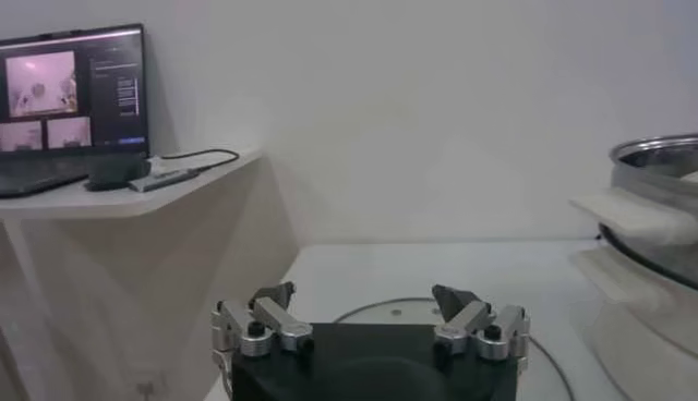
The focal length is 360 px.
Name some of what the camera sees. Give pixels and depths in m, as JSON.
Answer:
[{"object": "laptop", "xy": [72, 110], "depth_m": 0.703}]

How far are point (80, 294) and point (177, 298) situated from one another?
0.280 m

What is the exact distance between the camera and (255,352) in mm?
145

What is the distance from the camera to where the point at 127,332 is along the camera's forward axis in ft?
3.006

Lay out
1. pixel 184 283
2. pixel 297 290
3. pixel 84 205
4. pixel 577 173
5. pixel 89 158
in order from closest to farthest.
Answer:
pixel 84 205 < pixel 297 290 < pixel 577 173 < pixel 89 158 < pixel 184 283

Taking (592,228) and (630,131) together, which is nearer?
(630,131)

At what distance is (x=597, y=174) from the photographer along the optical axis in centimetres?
61.7

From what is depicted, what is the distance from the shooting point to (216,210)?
0.768 meters

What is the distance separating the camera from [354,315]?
19.42 inches

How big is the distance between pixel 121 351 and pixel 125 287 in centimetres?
20.6

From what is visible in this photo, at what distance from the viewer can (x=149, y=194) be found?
419mm

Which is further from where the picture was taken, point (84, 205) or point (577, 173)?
point (577, 173)

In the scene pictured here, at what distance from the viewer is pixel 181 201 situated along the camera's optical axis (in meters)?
0.775

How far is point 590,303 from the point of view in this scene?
47.0 cm

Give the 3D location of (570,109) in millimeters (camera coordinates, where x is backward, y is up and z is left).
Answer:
(-599, 156, -371)

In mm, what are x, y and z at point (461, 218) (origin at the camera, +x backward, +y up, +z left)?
(-677, -31, -210)

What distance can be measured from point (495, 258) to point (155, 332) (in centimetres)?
82.9

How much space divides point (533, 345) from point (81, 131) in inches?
33.62
